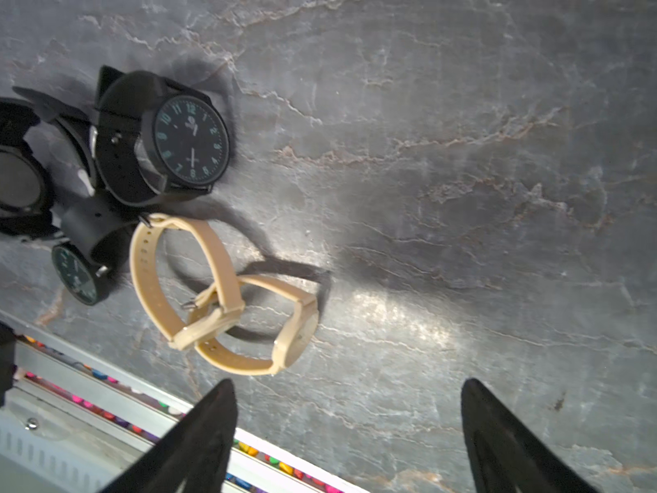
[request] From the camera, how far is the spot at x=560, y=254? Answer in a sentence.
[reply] The camera is separated from the spot at x=560, y=254 by 0.127 metres.
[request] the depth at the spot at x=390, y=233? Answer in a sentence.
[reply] Along the camera's viewing axis, the spot at x=390, y=233 is 0.145 metres out.
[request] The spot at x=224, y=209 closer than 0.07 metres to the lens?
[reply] no
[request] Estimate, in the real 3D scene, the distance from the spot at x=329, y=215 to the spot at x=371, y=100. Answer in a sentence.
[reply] Going straight from the spot at x=329, y=215 to the spot at x=371, y=100 covers 0.058 metres.
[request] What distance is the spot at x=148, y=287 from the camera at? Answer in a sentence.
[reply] The spot at x=148, y=287 has a depth from the camera of 0.168 metres.
